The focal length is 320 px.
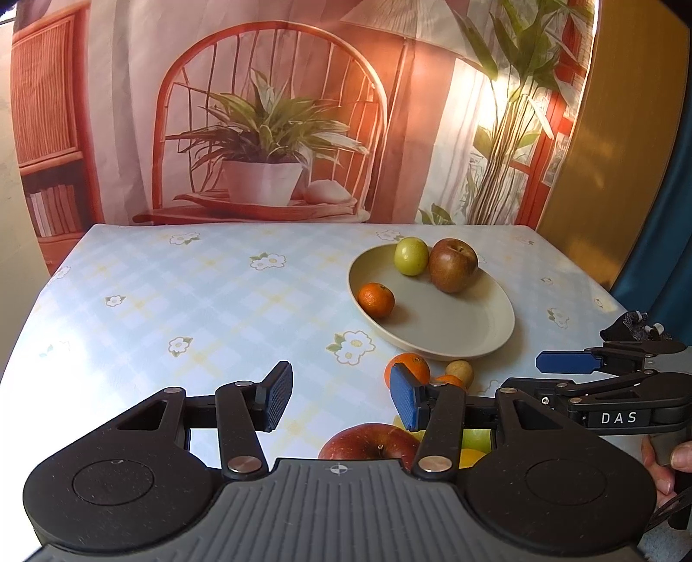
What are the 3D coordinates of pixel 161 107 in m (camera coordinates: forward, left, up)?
(0.410, 0.292, 0.304)

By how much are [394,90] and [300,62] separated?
0.559 ft

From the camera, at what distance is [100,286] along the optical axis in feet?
1.03

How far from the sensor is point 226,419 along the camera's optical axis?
78 millimetres

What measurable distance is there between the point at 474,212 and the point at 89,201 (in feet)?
2.70

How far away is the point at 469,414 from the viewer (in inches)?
3.63

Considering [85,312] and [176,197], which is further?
[176,197]

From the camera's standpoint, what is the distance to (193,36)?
0.34 metres

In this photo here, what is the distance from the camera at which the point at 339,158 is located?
547 mm

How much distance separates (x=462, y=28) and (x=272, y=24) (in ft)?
1.11

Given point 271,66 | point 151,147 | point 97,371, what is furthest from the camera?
point 151,147

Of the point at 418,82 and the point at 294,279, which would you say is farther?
the point at 418,82

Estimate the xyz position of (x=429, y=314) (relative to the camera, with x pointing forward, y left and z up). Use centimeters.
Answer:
(34.9, -9.9, -2.5)

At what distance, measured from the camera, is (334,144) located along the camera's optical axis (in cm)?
52.7

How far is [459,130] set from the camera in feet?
1.85

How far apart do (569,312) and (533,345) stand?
13.2cm

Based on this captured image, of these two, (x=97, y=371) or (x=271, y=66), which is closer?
(x=97, y=371)

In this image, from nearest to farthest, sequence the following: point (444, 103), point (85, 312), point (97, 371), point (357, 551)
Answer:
1. point (357, 551)
2. point (97, 371)
3. point (85, 312)
4. point (444, 103)

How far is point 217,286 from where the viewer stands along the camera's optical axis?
34.7 centimetres

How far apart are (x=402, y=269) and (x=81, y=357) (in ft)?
1.22

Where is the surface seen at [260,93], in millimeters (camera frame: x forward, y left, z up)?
(442, 127, 321)

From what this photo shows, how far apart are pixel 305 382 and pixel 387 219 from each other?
0.48 m

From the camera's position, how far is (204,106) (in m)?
0.43
